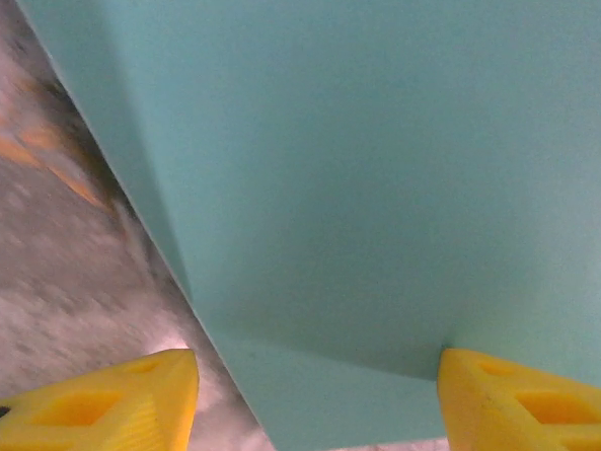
how far the spot at pixel [480, 59] from the spot at pixel [102, 420]
In centimetres, please. 8.2
Straight-line distance, the spot at pixel [300, 59] to the spot at pixel [308, 180]? In centimetres, please. 2.1
how far apart the spot at pixel [473, 309] and the spot at pixel [463, 19]
In centimetres, please. 6.1
Compute the depth of the spot at pixel [304, 223] in camera coordinates. In centimetres, please. 8.0
How far away does the spot at pixel [102, 420] sit from the point where this was shot? In centimetres, please. 6.2
what depth is the spot at pixel [308, 180] at
In centimetres, please. 7.5
